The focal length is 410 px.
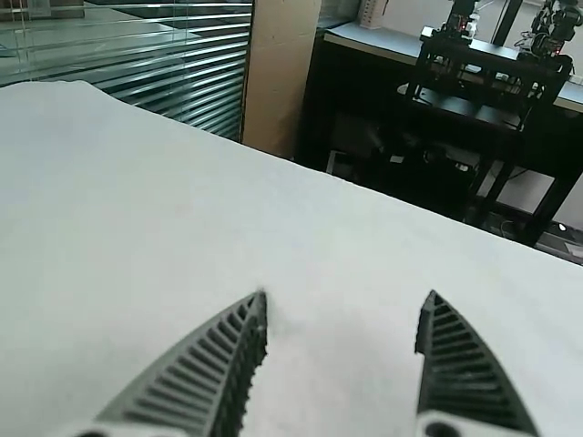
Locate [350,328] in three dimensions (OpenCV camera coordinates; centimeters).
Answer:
(4.2, 7.1, 25.7)

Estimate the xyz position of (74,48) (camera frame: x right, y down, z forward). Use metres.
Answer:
(-0.285, -0.226, 0.570)

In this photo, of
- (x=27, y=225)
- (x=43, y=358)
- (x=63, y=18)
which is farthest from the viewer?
(x=63, y=18)

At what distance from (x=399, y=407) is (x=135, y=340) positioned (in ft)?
0.49

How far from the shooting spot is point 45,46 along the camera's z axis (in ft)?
1.76

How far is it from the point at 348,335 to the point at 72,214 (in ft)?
0.71

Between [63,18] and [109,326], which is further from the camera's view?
[63,18]

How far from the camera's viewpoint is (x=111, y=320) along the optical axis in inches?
9.21

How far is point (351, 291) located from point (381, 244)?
6.5 cm

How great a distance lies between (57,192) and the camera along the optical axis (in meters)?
0.33

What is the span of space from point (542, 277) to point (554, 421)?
13.6 centimetres

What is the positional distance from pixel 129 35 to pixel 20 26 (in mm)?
160

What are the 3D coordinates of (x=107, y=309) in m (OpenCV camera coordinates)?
(-0.101, 0.056, 0.241)

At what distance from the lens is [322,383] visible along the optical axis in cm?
22.4

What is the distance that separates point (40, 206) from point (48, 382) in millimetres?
151

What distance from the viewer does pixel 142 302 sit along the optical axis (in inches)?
9.75

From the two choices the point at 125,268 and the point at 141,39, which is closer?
the point at 125,268

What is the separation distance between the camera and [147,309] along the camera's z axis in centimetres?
24.4

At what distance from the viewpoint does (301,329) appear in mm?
248

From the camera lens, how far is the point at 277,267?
287 mm

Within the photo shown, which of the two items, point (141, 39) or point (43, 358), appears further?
point (141, 39)

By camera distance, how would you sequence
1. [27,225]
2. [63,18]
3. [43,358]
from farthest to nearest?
[63,18] > [27,225] > [43,358]

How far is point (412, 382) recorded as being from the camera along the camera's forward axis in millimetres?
239
